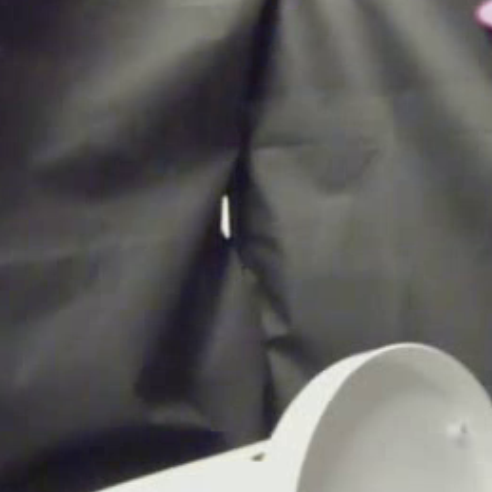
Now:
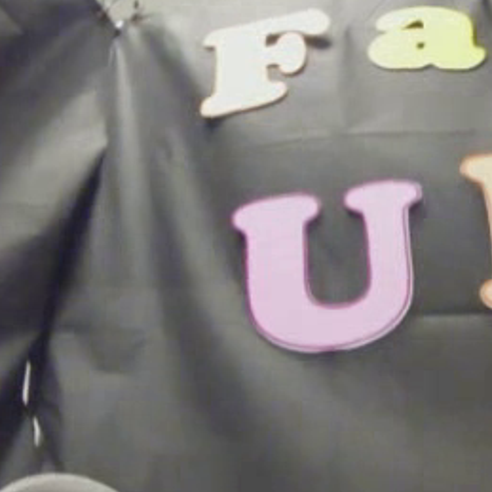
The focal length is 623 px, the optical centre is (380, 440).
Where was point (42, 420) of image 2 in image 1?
[252, 259]
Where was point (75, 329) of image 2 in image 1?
[282, 144]
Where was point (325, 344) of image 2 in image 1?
out of view
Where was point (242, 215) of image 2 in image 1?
[489, 9]
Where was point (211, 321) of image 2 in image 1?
[464, 129]
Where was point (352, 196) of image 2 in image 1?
out of view
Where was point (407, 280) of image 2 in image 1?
out of view
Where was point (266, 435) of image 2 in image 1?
out of view
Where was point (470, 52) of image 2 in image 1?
out of view
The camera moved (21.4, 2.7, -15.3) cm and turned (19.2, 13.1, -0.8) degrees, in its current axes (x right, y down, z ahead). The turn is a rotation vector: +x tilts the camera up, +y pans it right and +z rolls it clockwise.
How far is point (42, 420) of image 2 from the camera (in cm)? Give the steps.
Same point in image 1: (252, 259)
Lens distortion: too large to triangulate
Depth by eye ≈ 88.4 cm
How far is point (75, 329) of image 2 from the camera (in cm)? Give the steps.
Same point in image 1: (282, 144)
Lens distortion: too large to triangulate
Depth by eye ≈ 91.8 cm
